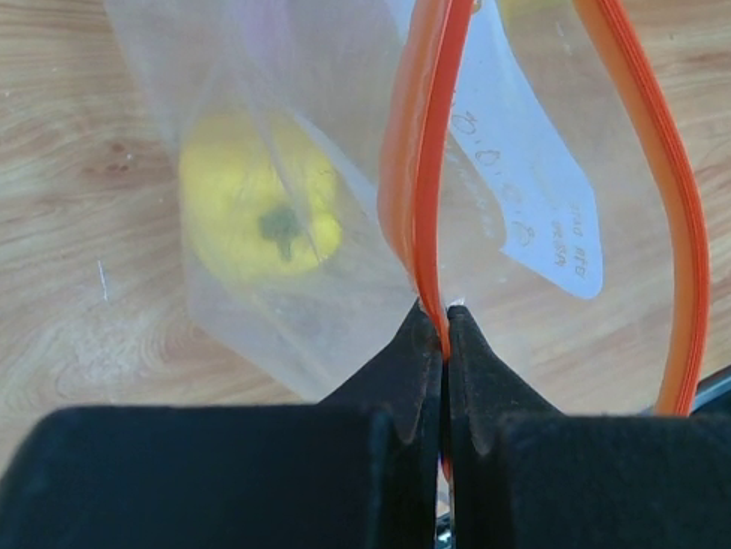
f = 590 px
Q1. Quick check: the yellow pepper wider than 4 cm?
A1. yes

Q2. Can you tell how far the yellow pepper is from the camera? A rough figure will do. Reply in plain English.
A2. The range from the camera to the yellow pepper is 33 cm.

